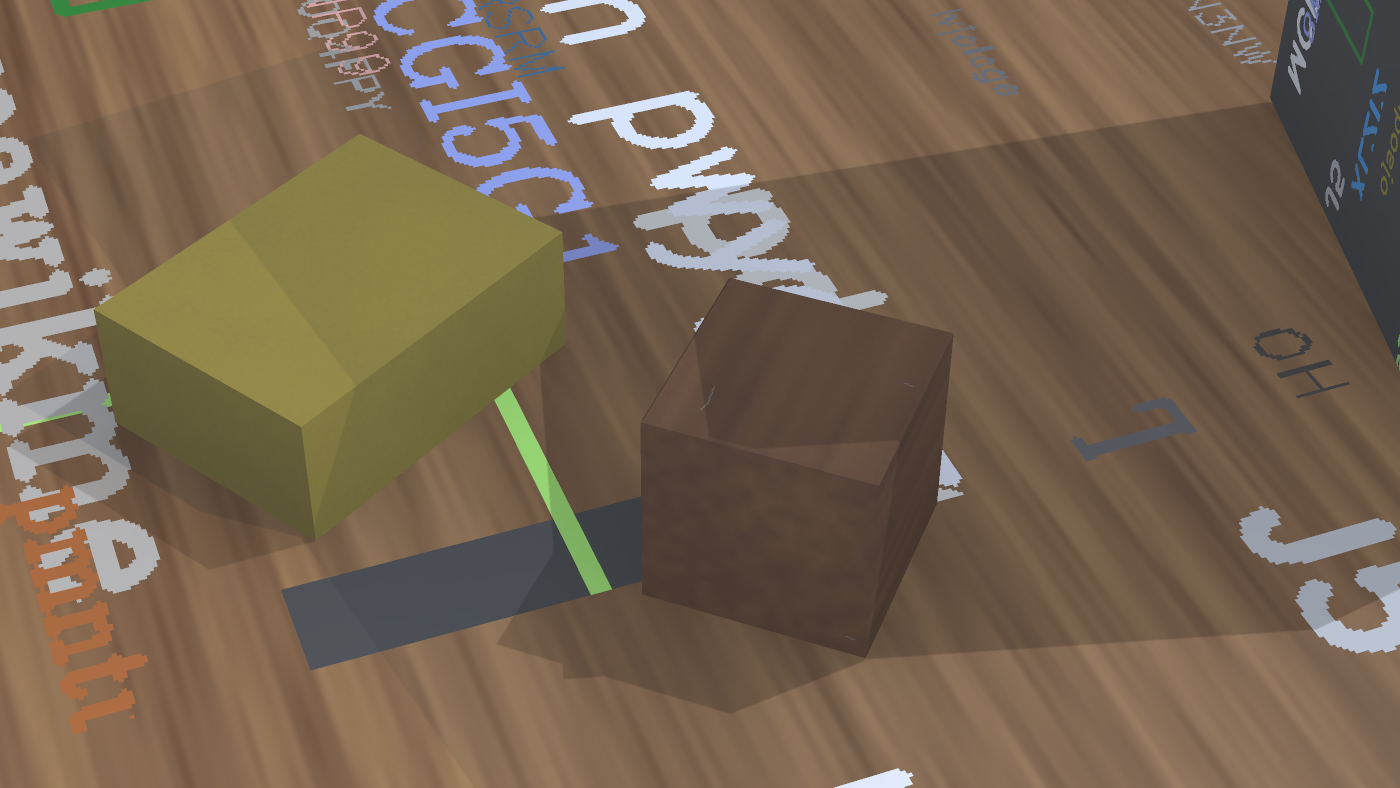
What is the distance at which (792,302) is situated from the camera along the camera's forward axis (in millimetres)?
322

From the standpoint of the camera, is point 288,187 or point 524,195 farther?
point 524,195

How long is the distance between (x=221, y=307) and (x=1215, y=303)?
0.477ft

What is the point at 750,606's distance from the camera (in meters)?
0.318

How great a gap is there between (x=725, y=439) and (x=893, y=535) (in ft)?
0.089

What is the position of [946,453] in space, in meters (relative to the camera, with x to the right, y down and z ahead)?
(0.034, 0.008, 0.346)

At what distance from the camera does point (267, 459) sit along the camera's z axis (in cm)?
32.8

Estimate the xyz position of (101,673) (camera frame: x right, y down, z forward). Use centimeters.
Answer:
(-7.5, 3.5, 31.3)

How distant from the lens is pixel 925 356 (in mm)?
314

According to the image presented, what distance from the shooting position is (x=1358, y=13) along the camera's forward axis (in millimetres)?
367

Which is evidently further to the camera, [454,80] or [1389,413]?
[454,80]

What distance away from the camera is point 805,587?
31.2 centimetres

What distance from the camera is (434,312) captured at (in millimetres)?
336

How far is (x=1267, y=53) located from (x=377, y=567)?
0.610 feet

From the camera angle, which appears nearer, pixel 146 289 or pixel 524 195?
pixel 146 289

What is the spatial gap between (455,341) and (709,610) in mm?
52

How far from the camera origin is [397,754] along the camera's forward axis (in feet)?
0.996
